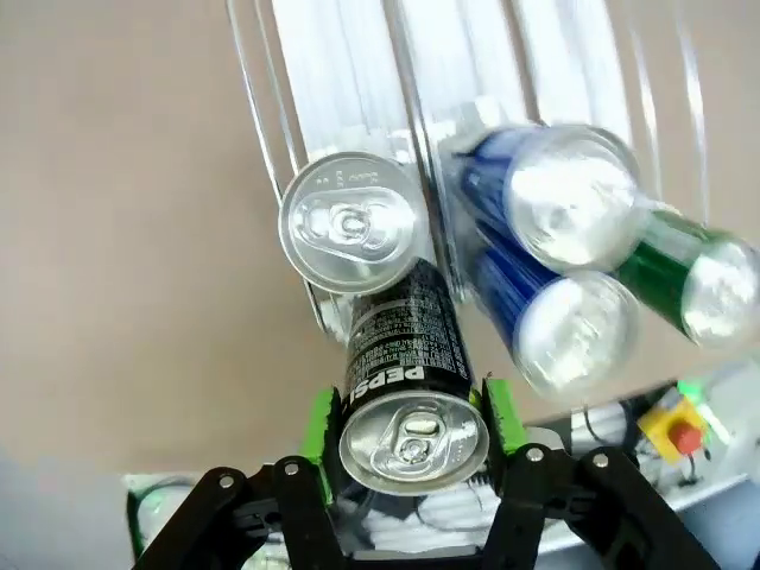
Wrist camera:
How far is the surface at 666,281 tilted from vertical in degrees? 3°
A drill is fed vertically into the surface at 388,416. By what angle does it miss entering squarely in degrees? 20°
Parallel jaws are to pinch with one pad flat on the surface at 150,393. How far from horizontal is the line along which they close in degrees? 90°
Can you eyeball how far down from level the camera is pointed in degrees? 70°
